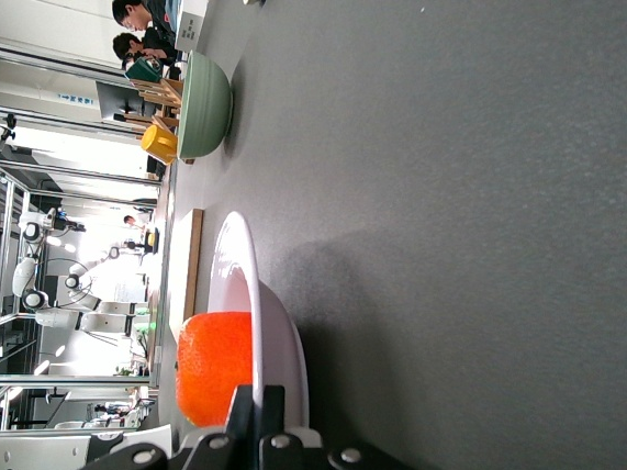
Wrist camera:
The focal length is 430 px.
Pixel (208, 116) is 3.0 centimeters above the tabletop.
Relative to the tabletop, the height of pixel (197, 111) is 4.4 centimeters.
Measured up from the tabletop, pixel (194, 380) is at 5.8 centimeters.
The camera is 8.7 centimeters above the tabletop.
